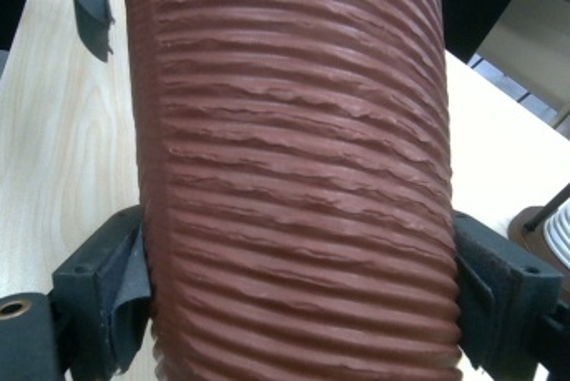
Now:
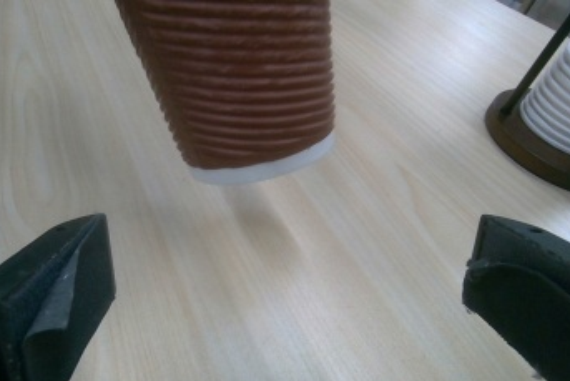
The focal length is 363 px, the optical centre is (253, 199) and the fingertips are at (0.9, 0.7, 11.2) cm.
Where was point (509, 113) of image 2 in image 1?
[532, 230]
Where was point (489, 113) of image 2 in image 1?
[512, 226]
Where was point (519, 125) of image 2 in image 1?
[541, 244]
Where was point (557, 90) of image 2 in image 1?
out of view
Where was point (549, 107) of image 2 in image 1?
out of view
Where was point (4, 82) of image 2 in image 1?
[73, 110]
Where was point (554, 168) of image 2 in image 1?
out of view
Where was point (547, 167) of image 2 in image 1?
[566, 291]
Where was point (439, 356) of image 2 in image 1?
out of view
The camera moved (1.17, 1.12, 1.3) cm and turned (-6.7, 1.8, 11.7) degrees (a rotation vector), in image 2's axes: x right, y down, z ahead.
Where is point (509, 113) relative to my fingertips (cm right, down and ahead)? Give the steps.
Same point in image 1: (532, 230)
Lens distortion: small
Corrected for the turn = (532, 230) rotated by (6.7, -1.8, -11.7) degrees = (512, 132)
Disparity in y = 132 - 113 = 19 px
Pixels from centre = 132 - 199 = -67 px
Depth = (focal length * move down - pixels from centre * move ahead) / disparity = (363 * 1.12 - (-67) * 1.3) / 19 = (406.56 - (-87.1)) / 19 = 493.66 / 19 = 26.0 cm
Right of the camera ~ 18.5 cm
Down from the camera ~ -6.2 cm
Offset = (right, down, depth) - fingertips = (18.5, -6.2, 26.0) - (0.9, 0.7, 11.2) = (17.6, -6.9, 14.8) cm
If I closed now, would that point be between the fingertips? no
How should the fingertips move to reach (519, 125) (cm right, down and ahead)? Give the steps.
Same point in image 1: (541, 244)
Lens distortion: small
Corrected for the turn = (541, 244) rotated by (6.7, -1.8, -11.7) degrees = (522, 144)
Disparity in y = 144 - 125 = 19 px
Pixels from centre = 144 - 199 = -55 px
Depth = (focal length * move down - pixels from centre * move ahead) / disparity = (363 * 1.12 - (-55) * 1.3) / 19 = (406.56 - (-71.5)) / 19 = 478.06 / 19 = 25.2 cm
Right of the camera ~ 18.7 cm
Down from the camera ~ -5.2 cm
Offset = (right, down, depth) - fingertips = (18.7, -5.2, 25.2) - (0.9, 0.7, 11.2) = (17.8, -5.9, 14.0) cm
If I closed now, would that point be between the fingertips? no
